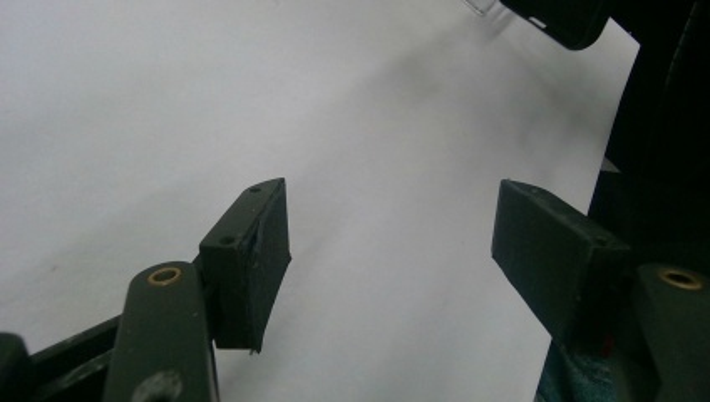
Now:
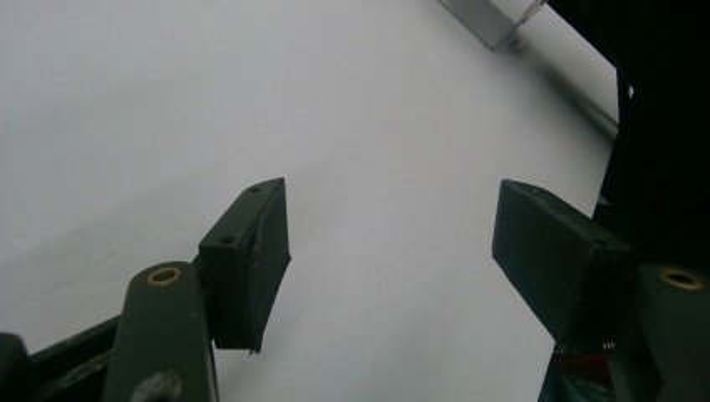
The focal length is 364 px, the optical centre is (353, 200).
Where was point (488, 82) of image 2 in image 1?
[479, 74]
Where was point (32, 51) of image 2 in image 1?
out of view
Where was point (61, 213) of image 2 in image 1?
out of view
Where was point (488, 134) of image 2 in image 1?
[480, 130]
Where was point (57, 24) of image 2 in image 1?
out of view
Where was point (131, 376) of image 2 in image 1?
on the gripper
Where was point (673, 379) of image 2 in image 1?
on the gripper
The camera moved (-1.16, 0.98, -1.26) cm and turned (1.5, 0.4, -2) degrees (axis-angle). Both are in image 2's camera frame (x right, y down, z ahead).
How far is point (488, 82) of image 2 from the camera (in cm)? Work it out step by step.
Match in image 1: (479, 74)
Lens distortion: small
With the camera's turn undone = (479, 74) rotated by (-1.5, -0.4, 2) degrees = (479, 89)
Parallax in x = 479 − 488 = -9 px, too small to triangulate
Estimated depth ≈ 31.6 cm
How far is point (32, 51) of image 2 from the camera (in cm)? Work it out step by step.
Match in image 1: out of view, so can't triangulate
Estimated depth ≈ 15.7 cm
